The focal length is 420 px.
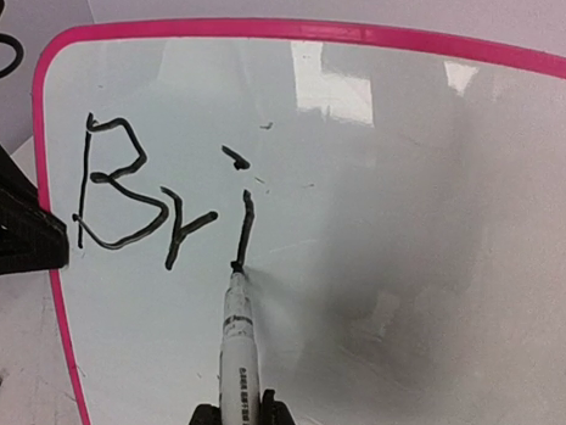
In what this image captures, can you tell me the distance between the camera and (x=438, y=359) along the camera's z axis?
12.5 centimetres

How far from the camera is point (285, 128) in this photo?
0.384 feet

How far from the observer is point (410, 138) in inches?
4.26

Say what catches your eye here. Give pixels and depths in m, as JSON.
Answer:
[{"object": "black marker", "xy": [235, 344], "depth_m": 0.102}]

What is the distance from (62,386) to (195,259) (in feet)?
0.872

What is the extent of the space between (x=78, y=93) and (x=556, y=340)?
0.182 meters

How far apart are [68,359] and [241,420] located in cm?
14.4

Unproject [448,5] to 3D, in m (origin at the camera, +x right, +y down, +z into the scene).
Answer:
(0.196, -0.235, 0.420)

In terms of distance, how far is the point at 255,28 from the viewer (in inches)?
4.35

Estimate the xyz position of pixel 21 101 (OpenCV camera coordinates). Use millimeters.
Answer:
(-436, -189, 593)

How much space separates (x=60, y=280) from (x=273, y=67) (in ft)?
0.426

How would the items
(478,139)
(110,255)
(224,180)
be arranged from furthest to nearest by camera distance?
(110,255) → (224,180) → (478,139)

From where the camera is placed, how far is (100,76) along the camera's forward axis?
12.9 centimetres

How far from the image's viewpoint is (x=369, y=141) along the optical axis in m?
0.112

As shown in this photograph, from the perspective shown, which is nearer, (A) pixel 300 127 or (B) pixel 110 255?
(A) pixel 300 127

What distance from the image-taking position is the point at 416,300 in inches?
4.77

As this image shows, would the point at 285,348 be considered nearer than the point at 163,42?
No

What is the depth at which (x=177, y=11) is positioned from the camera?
594mm
